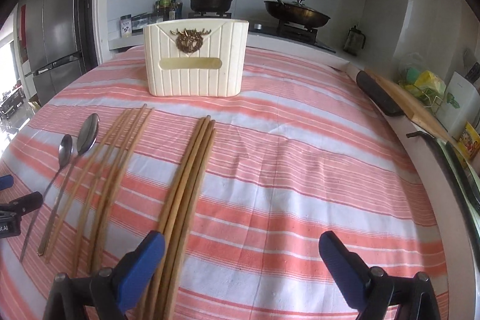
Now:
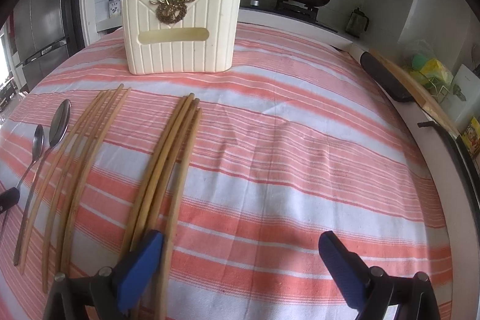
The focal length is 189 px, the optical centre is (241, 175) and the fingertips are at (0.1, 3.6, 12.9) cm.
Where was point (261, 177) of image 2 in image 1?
[267, 183]
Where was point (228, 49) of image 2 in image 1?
[238, 76]
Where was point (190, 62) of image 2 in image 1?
[205, 87]
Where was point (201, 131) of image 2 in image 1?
[218, 146]
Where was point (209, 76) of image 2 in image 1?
[221, 100]
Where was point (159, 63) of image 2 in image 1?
[178, 87]
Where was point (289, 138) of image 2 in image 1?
[290, 152]
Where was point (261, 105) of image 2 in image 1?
[266, 126]
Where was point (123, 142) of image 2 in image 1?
[152, 154]
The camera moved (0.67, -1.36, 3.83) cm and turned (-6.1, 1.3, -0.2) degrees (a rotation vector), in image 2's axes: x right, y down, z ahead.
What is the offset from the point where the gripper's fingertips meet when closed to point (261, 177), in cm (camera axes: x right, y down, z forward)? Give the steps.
Same point in image 1: (267, 183)
Lens distortion: small
With the camera's turn undone = (267, 183) rotated by (6.1, -1.3, 0.2) degrees = (263, 163)
Disparity in y = 163 - 177 = -14 px
Pixels from centre = 163 - 175 = -12 px
Depth = (focal length · move down - pixels from centre · move ahead) / disparity = (189 · (-1.36) - (-12) · 3.83) / (-14) = (-257.04 - (-45.96)) / (-14) = -211.08 / (-14) = 15.1 cm
Right of the camera = (x - centre x) · depth / focal length = (261 - 241) · 15.1 / 189 = 1.6 cm
Down from the camera = (y - centre y) · depth / focal length = (177 - 175) · 15.1 / 189 = 0.2 cm
From the fingertips = (right, down, depth) - fingertips = (1.6, 0.2, 15.1) - (0.1, 3.6, 12.9) = (1.5, -3.4, 2.2) cm
Between the fingers? no
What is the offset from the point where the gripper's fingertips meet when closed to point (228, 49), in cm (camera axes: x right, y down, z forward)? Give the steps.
Same point in image 1: (238, 76)
Lens distortion: too large to triangulate
Depth ≈ 21.1 cm
Right of the camera ≈ -1.7 cm
Down from the camera ≈ -17.0 cm
From the fingertips = (right, down, depth) - fingertips = (-1.7, -17.0, 21.1) - (0.1, 3.6, 12.9) = (-1.8, -20.6, 8.2) cm
Between the fingers? no
